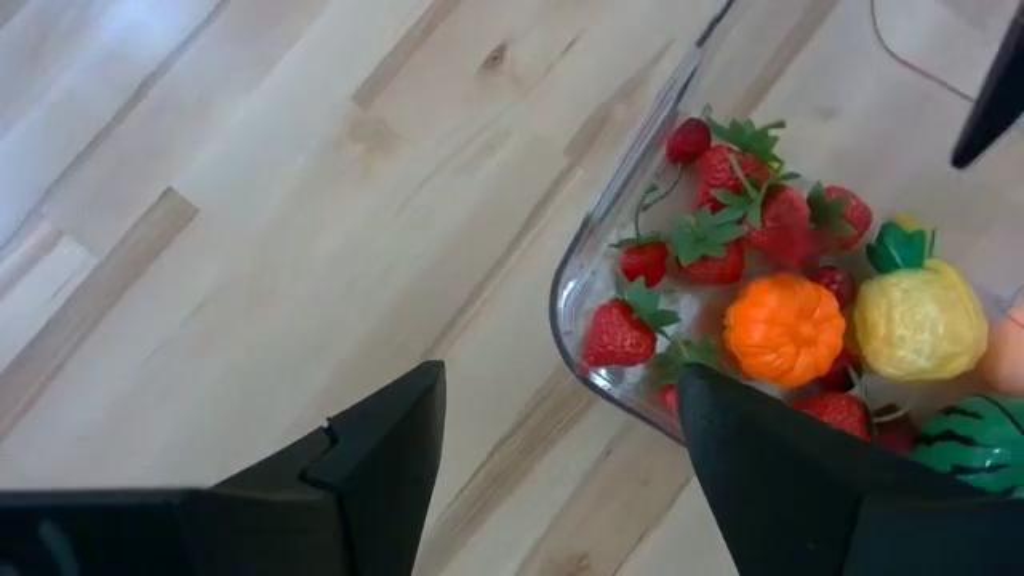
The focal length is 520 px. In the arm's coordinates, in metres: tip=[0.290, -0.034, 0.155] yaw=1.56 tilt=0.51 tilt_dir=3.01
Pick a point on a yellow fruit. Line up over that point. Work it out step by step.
Yellow fruit: at (919, 317)
Where the gripper would land: (517, 378)
Gap right in the image ≈ 0.169 m
Gap up in the image ≈ 0.025 m
Image right, in the arm's axes = (cos(yaw), sin(yaw)) = (cos(1.56), sin(1.56)) = (0.011, 1.000)
Image up, in the arm's axes = (-sin(yaw), cos(yaw)) = (-1.000, 0.011)
Move = gap right × image right + gap up × image up = 0.169 × (0.011, 1.000) + 0.025 × (-1.000, 0.011) = (-0.023, 0.169) m
Target = tip + move = (0.290, -0.034) + (-0.023, 0.169) = (0.267, 0.135) m
Length of the move = √((-0.023)² + 0.169²) = 0.171 m
Lined up before moving (within 0.02 m)? 0.171 ≥ 0.02, so no
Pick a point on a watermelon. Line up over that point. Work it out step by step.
Watermelon: at (968, 442)
Where the gripper would land: (517, 378)
Gap right in the image ≈ 0.182 m
Gap up in the image ≈ -0.027 m
Image right, in the arm's axes = (cos(yaw), sin(yaw)) = (cos(1.56), sin(1.56)) = (0.011, 1.000)
Image up, in the arm's axes = (-sin(yaw), cos(yaw)) = (-1.000, 0.011)
Move = gap right × image right + gap up × image up = 0.182 × (0.011, 1.000) + (-0.027) × (-1.000, 0.011) = (0.029, 0.182) m
Target = tip + move = (0.290, -0.034) + (0.029, 0.182) = (0.319, 0.148) m
Length of the move = √(0.029² + 0.182²) = 0.184 m
Lined up before moving (within 0.02 m)? 0.184 ≥ 0.02, so no
